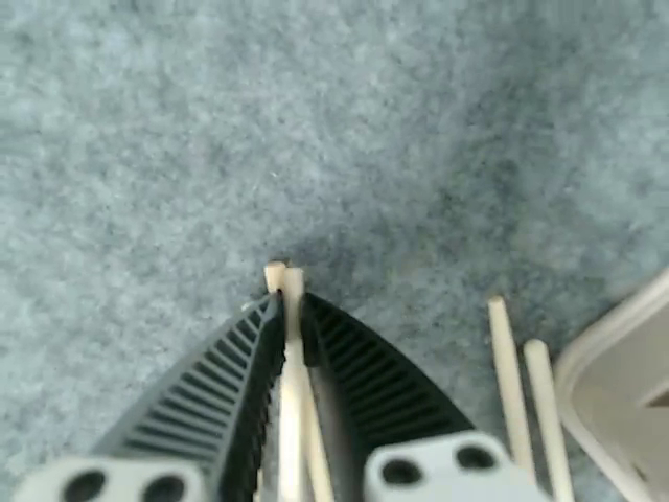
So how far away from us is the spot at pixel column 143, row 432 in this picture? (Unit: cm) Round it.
8 cm
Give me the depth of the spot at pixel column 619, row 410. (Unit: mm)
121 mm
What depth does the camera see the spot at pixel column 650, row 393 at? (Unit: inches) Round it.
5 in
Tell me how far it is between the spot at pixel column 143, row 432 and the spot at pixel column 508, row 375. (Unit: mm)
101 mm
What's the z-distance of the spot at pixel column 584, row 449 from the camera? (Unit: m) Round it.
0.15 m
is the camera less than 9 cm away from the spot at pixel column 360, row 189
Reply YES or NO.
NO
